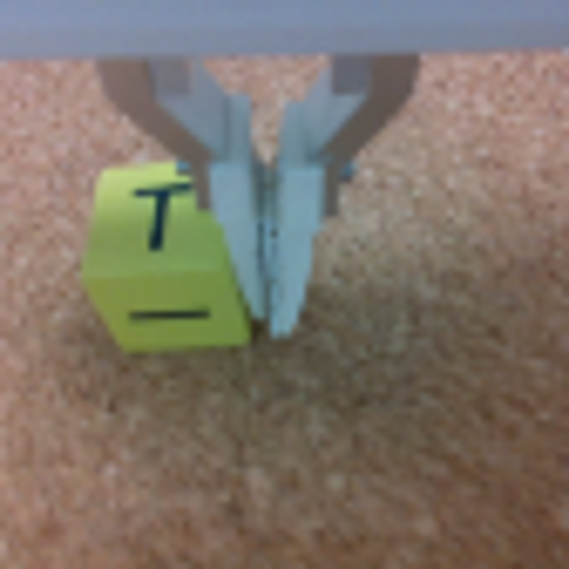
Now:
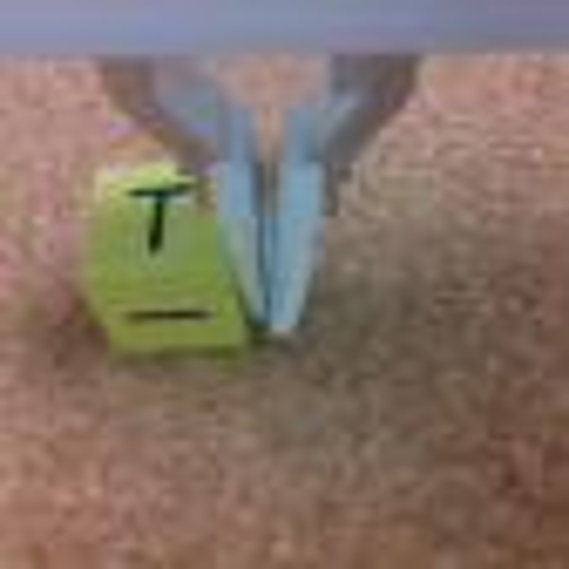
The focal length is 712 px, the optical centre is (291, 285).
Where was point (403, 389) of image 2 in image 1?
[154, 406]
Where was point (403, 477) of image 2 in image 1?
[125, 495]
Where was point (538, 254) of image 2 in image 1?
[329, 274]
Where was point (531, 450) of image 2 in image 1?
[259, 475]
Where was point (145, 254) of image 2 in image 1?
moved
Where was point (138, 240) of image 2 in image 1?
moved
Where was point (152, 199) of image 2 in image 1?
moved
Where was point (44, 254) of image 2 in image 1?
out of view
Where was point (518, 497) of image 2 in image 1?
[230, 522]
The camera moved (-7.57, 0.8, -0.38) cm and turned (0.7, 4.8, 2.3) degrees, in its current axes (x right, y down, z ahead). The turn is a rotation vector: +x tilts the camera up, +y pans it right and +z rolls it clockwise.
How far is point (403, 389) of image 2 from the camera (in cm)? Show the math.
In image 1: (154, 406)
Lens distortion: small
Without the rotation = (154, 406) rotated by (-0.7, -4.8, -2.3) degrees = (96, 424)
Shift in x = 96 - 403 = -307 px
Pixels from centre = 96 - 291 = -195 px
Depth = (focal length * move right - pixels from centre * move ahead) / shift = (712 * (-7.57) - (-195) * (-0.38)) / (-307) = (-5389.84 - 74.1) / (-307) = -5463.94 / (-307) = 17.8 cm
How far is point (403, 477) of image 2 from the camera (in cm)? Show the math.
In image 1: (125, 495)
Lens distortion: small
Without the rotation = (125, 495) rotated by (-0.7, -4.8, -2.3) degrees = (69, 517)
Shift in x = 69 - 403 = -334 px
Pixels from centre = 69 - 291 = -222 px
Depth = (focal length * move right - pixels from centre * move ahead) / shift = (712 * (-7.57) - (-222) * (-0.38)) / (-334) = (-5389.84 - 84.36) / (-334) = -5474.2 / (-334) = 16.4 cm
